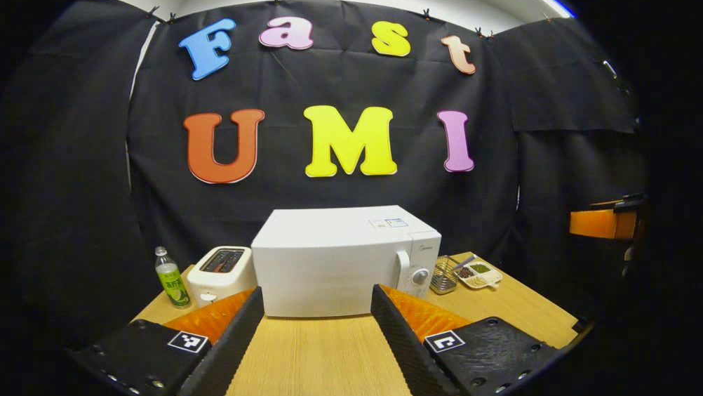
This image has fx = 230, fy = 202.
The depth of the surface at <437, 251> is 456 millimeters.
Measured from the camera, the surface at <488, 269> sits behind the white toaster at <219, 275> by 240 millimeters.
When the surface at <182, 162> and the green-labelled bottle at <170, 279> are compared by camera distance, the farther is the surface at <182, 162>.
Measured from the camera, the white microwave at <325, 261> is 408 millimeters away.
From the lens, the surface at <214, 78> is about 594 millimeters away.
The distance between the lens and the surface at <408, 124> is 822 millimeters.
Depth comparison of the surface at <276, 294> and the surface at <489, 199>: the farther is the surface at <489, 199>.
